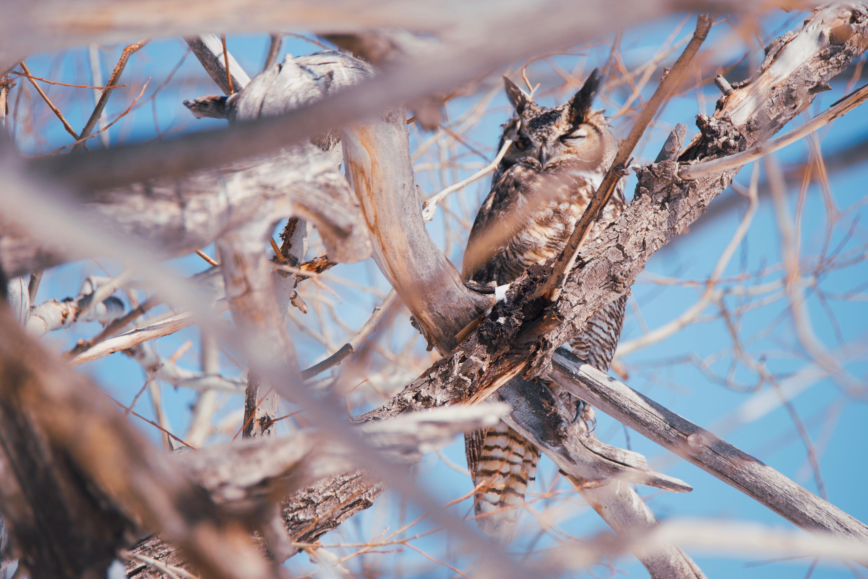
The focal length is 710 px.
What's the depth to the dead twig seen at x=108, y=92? The camera sees the dead twig seen at x=108, y=92 at a depth of 729 millimetres.
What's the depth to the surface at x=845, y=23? The camera sees the surface at x=845, y=23 at a depth of 724 millimetres.
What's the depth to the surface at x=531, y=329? The camera sees the surface at x=531, y=329 at a depth of 671 millimetres.
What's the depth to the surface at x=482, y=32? The camera sees the surface at x=482, y=32 at a depth of 338 millimetres.
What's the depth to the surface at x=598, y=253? The camera sees the surface at x=598, y=253 at a depth of 676 millimetres.
